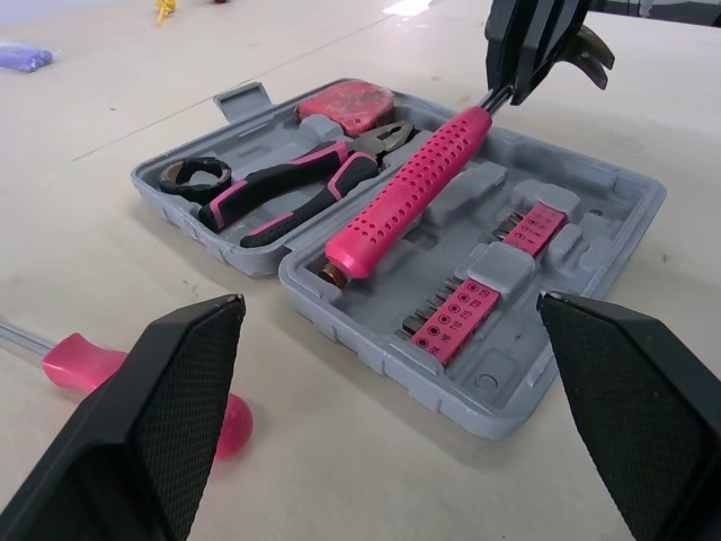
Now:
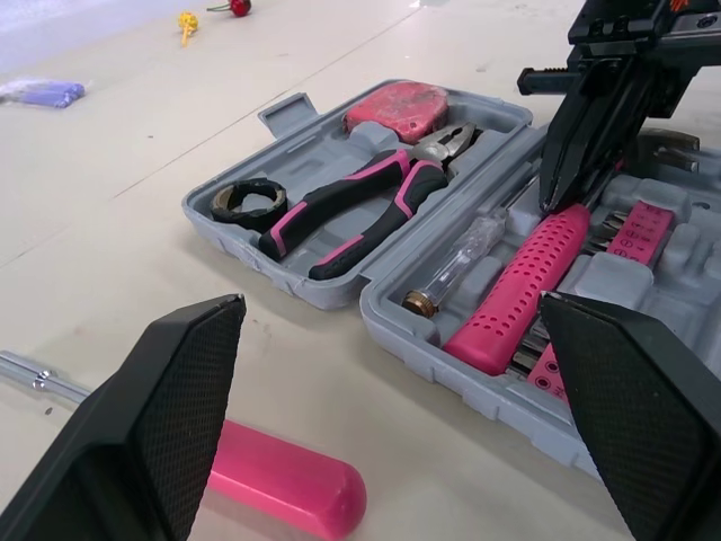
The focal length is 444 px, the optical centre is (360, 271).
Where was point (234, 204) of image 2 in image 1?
[183, 179]
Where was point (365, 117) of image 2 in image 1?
[315, 110]
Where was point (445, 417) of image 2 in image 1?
[342, 372]
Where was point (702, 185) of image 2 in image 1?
[598, 194]
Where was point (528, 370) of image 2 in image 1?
[414, 332]
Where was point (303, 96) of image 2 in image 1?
[259, 85]
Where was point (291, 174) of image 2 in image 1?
[240, 156]
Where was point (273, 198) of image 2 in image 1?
[218, 176]
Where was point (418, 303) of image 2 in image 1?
[331, 274]
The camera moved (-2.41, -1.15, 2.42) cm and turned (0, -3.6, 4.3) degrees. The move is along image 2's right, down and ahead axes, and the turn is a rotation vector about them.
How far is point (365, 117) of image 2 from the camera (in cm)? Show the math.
Match in image 1: (315, 110)
Lens distortion: small
With the camera's turn undone = (315, 110) rotated by (0, 3.6, -4.3) degrees = (331, 114)
Parallax in x = 331 - 365 = -34 px
Pixels from centre = 331 - 360 = -29 px
Depth = (focal length × move right - pixels from centre × move ahead) / parallax = (444 × (-2.41) - (-29) × 2.42) / (-34) = (-1070.04 - (-70.18)) / (-34) = -999.86 / (-34) = 29.4 cm
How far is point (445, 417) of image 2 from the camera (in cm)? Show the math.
Match in image 1: (342, 372)
Lens distortion: small
With the camera's turn undone = (342, 372) rotated by (0, 3.6, -4.3) degrees = (378, 372)
Parallax in x = 378 - 445 = -67 px
Pixels from centre = 378 - 360 = 18 px
Depth = (focal length × move right - pixels from centre × move ahead) / parallax = (444 × (-2.41) - 18 × 2.42) / (-67) = (-1070.04 - 43.56) / (-67) = -1113.6 / (-67) = 16.6 cm
